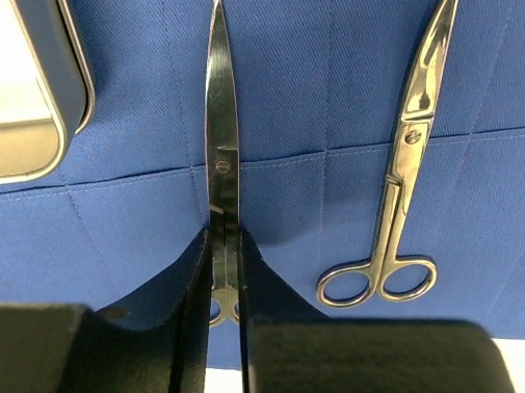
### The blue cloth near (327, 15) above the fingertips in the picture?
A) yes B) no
A) yes

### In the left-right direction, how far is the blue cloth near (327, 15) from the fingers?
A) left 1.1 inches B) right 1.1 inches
B) right 1.1 inches

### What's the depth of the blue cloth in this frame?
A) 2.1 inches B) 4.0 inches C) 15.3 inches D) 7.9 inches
B) 4.0 inches

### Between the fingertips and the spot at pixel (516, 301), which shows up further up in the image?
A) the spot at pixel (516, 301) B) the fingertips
B) the fingertips

